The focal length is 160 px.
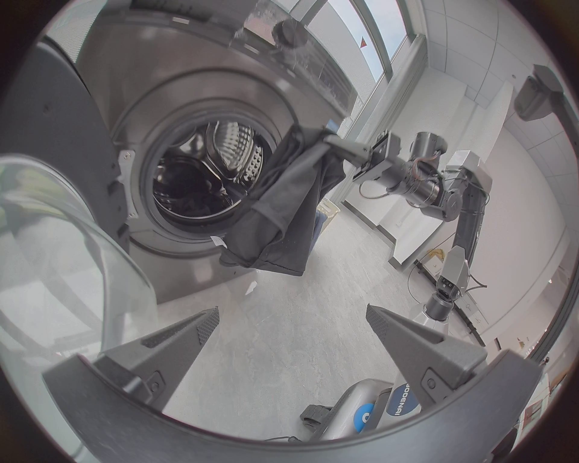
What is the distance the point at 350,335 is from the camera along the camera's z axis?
69.9 centimetres

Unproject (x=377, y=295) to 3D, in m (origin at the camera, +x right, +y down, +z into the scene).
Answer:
(0.691, 0.509, 1.078)

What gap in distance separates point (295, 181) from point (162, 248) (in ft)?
1.142

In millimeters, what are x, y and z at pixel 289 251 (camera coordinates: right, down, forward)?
(0, 34, 265)

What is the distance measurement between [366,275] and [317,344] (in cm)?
83.3

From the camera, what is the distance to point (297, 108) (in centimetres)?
28.4

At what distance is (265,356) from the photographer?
480 millimetres

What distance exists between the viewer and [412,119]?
5.240 feet

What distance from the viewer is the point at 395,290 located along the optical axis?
1275 mm

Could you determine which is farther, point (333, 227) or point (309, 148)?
point (333, 227)

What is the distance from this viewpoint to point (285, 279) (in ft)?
2.687

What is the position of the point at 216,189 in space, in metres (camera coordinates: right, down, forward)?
(-0.317, -0.183, 0.632)

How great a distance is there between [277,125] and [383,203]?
247.2 centimetres

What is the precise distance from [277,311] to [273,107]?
72.4 centimetres

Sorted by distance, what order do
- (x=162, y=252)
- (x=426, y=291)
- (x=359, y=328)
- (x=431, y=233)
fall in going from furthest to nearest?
1. (x=426, y=291)
2. (x=431, y=233)
3. (x=359, y=328)
4. (x=162, y=252)

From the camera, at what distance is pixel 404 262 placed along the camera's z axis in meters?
1.577

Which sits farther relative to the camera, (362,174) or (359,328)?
(359,328)

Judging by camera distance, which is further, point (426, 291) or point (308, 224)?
point (426, 291)

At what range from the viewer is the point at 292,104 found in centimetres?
27.1

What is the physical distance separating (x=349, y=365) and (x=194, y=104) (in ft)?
3.281

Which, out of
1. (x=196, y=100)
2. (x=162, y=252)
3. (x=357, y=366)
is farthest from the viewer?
(x=357, y=366)

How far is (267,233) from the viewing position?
0.782 feet

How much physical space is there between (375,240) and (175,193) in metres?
2.281
